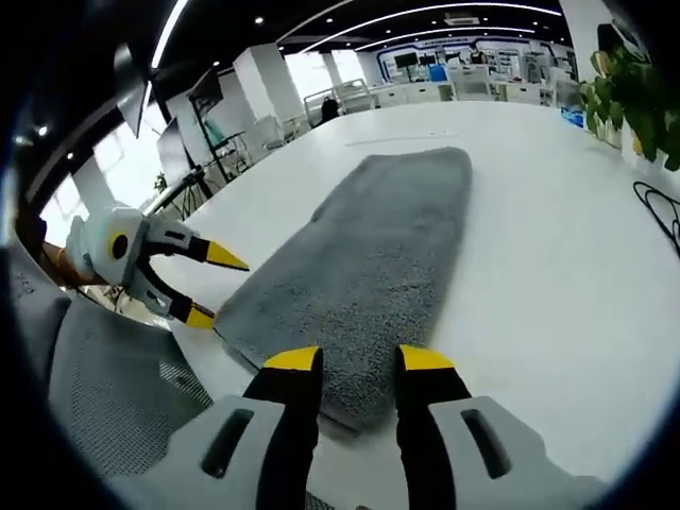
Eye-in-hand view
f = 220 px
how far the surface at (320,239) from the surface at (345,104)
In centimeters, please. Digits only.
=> 304.6
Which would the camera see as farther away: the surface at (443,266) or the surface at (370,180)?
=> surface at (370,180)
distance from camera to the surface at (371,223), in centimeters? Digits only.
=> 23.5
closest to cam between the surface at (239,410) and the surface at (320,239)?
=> surface at (239,410)
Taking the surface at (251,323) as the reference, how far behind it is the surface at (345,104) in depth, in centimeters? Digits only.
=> 242.3
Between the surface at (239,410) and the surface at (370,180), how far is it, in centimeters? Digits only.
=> 30.0
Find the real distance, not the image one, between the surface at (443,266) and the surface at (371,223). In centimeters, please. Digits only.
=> 9.4
